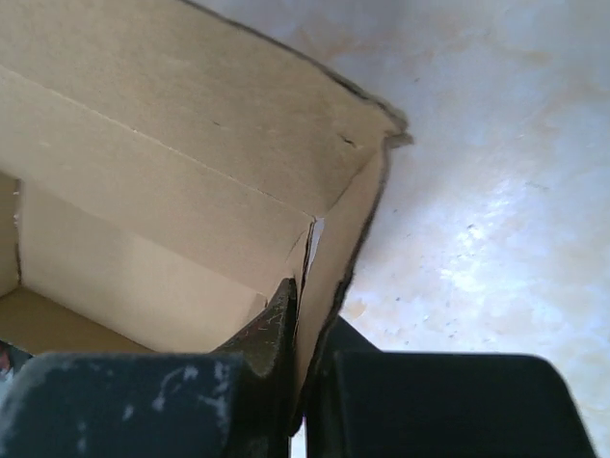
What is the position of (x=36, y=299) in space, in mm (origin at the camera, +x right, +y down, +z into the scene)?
(-249, 65, 346)

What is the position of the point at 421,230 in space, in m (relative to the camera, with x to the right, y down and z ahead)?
(0.087, 0.001, 0.282)

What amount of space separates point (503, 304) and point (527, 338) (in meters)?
0.036

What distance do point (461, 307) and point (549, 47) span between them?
185 mm

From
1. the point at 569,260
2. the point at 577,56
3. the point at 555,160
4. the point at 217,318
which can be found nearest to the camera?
the point at 577,56

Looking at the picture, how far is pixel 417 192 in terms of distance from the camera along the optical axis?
0.272 metres

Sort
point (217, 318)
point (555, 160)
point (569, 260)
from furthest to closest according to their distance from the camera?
1. point (217, 318)
2. point (569, 260)
3. point (555, 160)

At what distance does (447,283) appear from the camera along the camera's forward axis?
0.958ft

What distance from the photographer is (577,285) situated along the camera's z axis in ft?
0.858

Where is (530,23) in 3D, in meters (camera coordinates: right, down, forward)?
(0.129, -0.118, 0.215)

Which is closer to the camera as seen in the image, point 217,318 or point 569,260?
point 569,260

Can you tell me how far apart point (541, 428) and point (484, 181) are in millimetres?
253

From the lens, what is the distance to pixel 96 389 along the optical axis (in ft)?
0.102

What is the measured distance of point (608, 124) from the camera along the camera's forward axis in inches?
8.71

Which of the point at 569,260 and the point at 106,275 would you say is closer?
the point at 569,260

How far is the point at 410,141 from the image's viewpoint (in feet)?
0.835

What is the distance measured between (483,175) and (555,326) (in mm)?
130

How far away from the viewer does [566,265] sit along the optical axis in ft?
0.850

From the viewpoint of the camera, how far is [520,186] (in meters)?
0.249

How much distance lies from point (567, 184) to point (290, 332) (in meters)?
0.234

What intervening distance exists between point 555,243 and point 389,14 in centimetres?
18.7

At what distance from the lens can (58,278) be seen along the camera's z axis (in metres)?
0.341

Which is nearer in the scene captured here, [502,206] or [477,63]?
[477,63]
